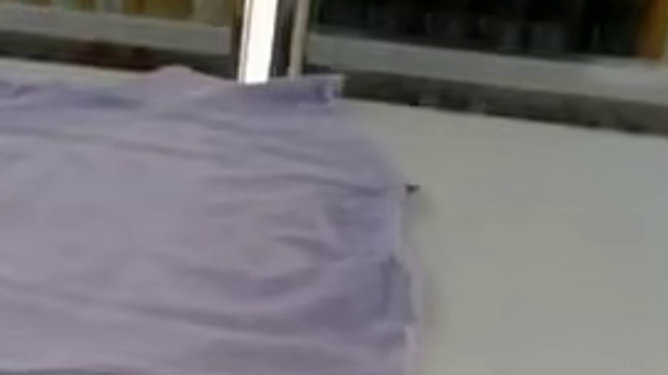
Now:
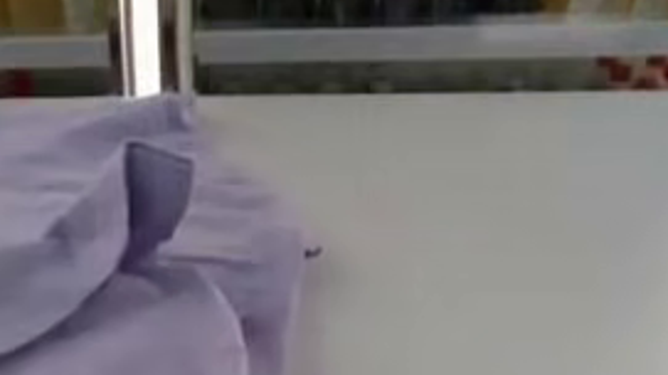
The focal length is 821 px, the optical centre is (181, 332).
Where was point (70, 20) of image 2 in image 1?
[197, 10]
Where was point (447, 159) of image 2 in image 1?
[505, 174]
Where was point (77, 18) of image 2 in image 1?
[204, 9]
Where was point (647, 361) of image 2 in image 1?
[620, 342]
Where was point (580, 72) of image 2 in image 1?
out of view
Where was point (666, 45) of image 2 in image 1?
out of view
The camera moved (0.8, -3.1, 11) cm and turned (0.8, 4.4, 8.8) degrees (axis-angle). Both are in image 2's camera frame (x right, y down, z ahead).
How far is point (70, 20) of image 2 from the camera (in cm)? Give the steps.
Match in image 1: (197, 10)
Lens distortion: small
Corrected for the turn = (197, 10) rotated by (-0.8, -4.4, -8.8) degrees = (86, 28)
Disparity in x = 86 − 70 = 16 px
Pixels from centre = 86 − 181 = -95 px
Depth = (focal length × move right − pixels from centre × move ahead) / disparity = (821 × 0.8 − (-95) × 11) / 16 = (656.8 − (-1045)) / 16 = 1701.8 / 16 = 106.4 cm
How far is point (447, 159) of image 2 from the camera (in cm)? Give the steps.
Match in image 1: (505, 174)
Lens distortion: small
Corrected for the turn = (505, 174) rotated by (-0.8, -4.4, -8.8) degrees = (408, 148)
Disparity in x = 408 − 447 = -39 px
Pixels from centre = 408 − 181 = 227 px
Depth = (focal length × move right − pixels from centre × move ahead) / disparity = (821 × 0.8 − 227 × 11) / (-39) = (656.8 − 2497) / (-39) = -1840.2 / (-39) = 47.2 cm
